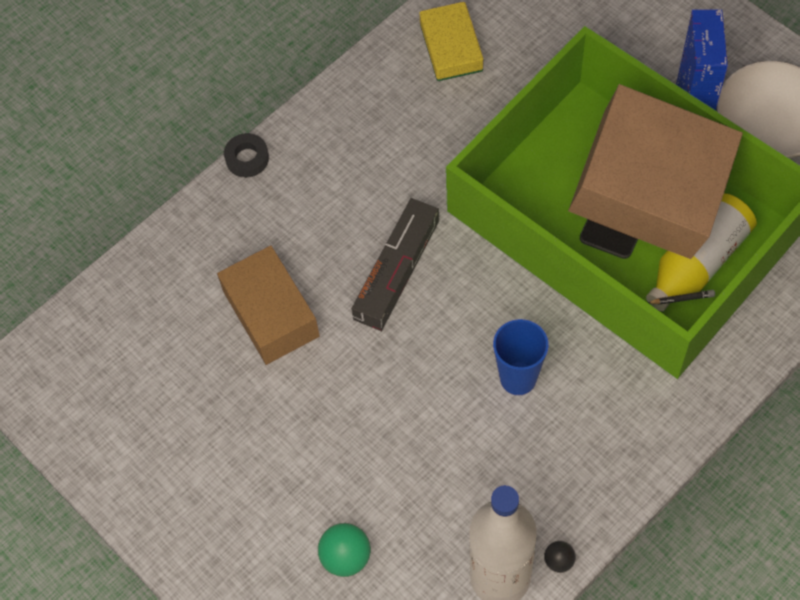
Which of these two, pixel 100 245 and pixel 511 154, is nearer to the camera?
pixel 511 154

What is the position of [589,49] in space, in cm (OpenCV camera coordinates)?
(26.7, -35.3, 207.5)

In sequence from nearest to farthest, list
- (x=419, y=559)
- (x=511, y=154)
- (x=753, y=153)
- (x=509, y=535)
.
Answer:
1. (x=509, y=535)
2. (x=419, y=559)
3. (x=753, y=153)
4. (x=511, y=154)

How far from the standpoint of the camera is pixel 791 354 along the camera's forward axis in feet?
6.409

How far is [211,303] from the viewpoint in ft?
6.646

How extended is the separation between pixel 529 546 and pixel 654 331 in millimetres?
376

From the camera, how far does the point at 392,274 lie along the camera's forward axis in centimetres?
199.0

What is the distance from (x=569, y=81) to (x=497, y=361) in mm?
482

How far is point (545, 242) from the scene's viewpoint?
1.920 meters

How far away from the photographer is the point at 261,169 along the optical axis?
83.07 inches

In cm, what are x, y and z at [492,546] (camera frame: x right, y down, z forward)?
(10.3, 27.5, 164.1)

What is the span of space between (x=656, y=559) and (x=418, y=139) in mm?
848

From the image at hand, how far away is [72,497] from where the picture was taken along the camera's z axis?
1.909m

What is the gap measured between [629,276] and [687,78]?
0.285 metres

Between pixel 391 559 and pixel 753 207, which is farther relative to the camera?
pixel 753 207

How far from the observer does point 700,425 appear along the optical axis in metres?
1.915

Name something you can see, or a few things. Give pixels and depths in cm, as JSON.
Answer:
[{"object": "box", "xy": [268, 305], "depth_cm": 195.4}, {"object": "sponge", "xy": [451, 41], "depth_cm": 216.3}]

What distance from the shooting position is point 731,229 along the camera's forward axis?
6.451ft
